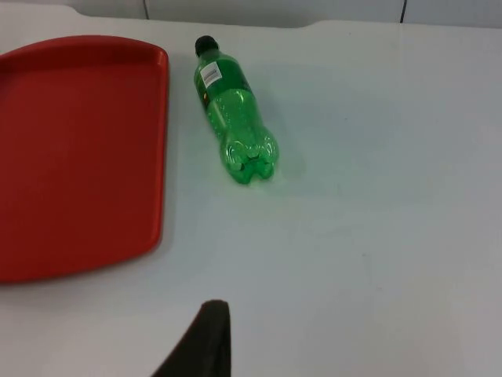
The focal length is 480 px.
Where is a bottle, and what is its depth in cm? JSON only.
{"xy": [248, 145], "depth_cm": 48.6}
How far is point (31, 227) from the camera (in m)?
0.489
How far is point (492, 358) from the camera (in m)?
0.385
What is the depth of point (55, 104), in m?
0.618
